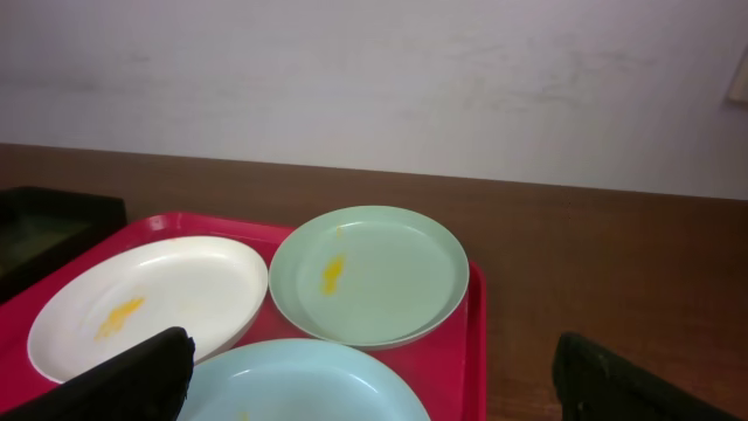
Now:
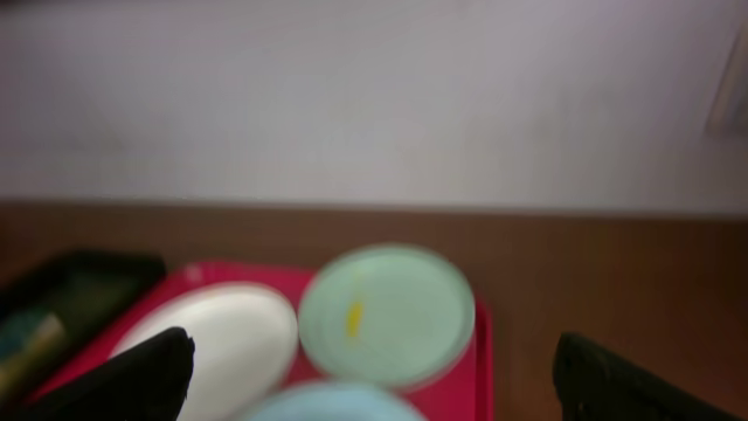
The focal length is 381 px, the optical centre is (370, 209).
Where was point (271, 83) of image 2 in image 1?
[260, 26]
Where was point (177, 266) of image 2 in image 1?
[139, 215]
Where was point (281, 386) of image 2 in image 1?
[244, 341]
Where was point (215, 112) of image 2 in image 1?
[197, 56]
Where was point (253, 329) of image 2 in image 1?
[218, 281]
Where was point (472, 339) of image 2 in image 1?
[463, 305]
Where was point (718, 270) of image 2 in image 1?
[724, 253]
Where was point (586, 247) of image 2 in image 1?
[586, 223]
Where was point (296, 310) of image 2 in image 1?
[268, 264]
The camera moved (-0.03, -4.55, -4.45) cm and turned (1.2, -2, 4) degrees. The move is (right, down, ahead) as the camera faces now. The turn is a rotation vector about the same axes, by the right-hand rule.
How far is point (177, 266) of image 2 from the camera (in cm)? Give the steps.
Same point in image 1: (139, 215)
Lens distortion: small
Without the rotation = (139, 215) rotated by (-1.2, 2, -4) degrees = (158, 238)
Disparity in y = 238 − 266 = -28 px
Pixels from centre = 238 − 209 = 29 px
Depth = (focal length × move down − pixels from centre × move ahead) / disparity = (381 × (-4.55) − 29 × (-4.45)) / (-28) = (-1733.55 − (-129.05)) / (-28) = -1604.5 / (-28) = 57.3 cm
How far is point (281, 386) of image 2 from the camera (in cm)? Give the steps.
Same point in image 1: (244, 341)
Lens distortion: small
Without the rotation = (244, 341) rotated by (-1.2, 2, -4) degrees = (267, 357)
Disparity in y = 357 − 386 = -29 px
Pixels from centre = 357 − 209 = 148 px
Depth = (focal length × move down − pixels from centre × move ahead) / disparity = (381 × (-4.55) − 148 × (-4.45)) / (-29) = (-1733.55 − (-658.6)) / (-29) = -1074.95 / (-29) = 37.1 cm
